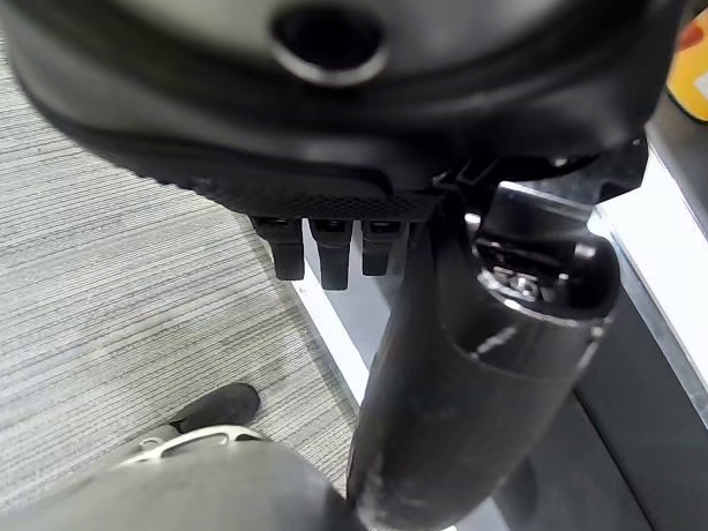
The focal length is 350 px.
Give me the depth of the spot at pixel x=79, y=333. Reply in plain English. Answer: It's 0.514 metres away.
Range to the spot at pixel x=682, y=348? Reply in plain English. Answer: Estimated at 0.158 metres.
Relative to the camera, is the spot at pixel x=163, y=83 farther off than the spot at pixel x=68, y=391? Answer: No.
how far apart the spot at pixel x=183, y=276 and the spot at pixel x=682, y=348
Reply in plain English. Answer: Around 0.582 metres.
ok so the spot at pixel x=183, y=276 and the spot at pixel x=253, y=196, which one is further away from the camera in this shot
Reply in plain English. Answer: The spot at pixel x=183, y=276 is further away.
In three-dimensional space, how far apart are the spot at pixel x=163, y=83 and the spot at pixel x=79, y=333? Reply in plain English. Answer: Looks like 0.602 metres.
